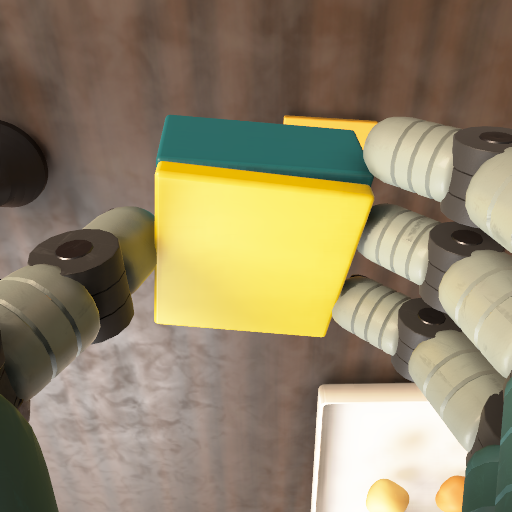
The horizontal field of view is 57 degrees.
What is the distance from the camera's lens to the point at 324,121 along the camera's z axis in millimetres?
443

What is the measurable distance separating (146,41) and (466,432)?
1.294 feet

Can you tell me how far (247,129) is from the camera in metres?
0.201

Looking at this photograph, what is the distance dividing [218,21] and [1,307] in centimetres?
34.8

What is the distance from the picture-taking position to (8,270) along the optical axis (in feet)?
1.789

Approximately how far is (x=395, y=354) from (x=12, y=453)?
5.80 inches

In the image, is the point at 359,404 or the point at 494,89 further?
the point at 359,404

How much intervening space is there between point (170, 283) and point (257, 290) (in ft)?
0.124

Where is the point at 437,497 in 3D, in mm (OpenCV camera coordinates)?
(257, 342, 667)

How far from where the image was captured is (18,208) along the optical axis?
1.649 ft

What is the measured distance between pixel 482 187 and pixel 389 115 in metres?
0.336

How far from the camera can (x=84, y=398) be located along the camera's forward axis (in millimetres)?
660

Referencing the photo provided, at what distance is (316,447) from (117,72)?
0.551 metres

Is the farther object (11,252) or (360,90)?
(11,252)

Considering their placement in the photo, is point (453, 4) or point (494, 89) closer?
point (453, 4)

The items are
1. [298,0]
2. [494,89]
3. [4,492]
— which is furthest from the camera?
[494,89]

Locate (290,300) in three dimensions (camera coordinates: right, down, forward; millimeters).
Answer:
(15, 20, 210)

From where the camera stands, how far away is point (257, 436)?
0.703 metres

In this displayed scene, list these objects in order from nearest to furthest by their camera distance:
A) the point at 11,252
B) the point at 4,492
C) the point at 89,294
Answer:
the point at 4,492 → the point at 89,294 → the point at 11,252

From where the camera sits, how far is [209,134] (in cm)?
19.4

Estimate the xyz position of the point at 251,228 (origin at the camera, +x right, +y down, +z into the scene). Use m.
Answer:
(-0.002, -0.011, 0.184)

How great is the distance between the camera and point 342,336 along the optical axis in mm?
596

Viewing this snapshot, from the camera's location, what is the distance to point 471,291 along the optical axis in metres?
0.151
